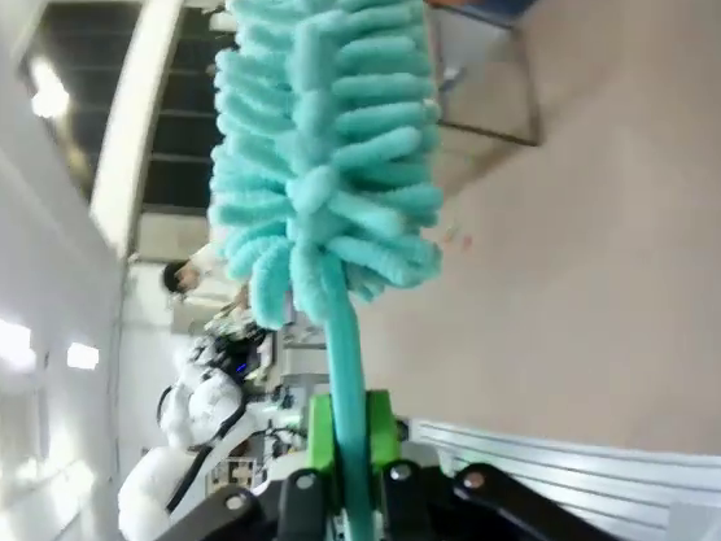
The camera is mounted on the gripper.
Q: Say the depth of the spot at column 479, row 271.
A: 879 millimeters
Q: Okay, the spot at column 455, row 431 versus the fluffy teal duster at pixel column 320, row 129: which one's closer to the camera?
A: the fluffy teal duster at pixel column 320, row 129
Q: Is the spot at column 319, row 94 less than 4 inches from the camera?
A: no
